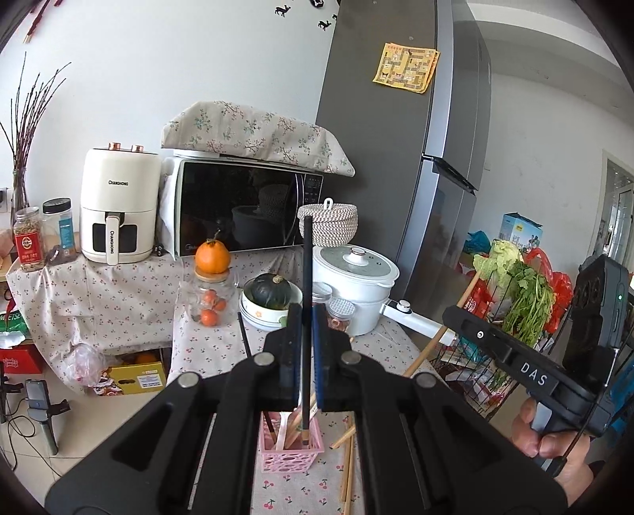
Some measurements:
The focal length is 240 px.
| pixel x=272, y=152 depth from viewpoint (centimeters) | 60.8 |
| distance camera to pixel x=123, y=395 (centimeters) | 49.2 |
| measured depth of pixel x=316, y=326 (centimeters) | 9.9 |
| depth of pixel x=360, y=233 (centimeters) | 88.9 |
| distance camera to pixel x=170, y=221 (centimeters) | 55.4 |
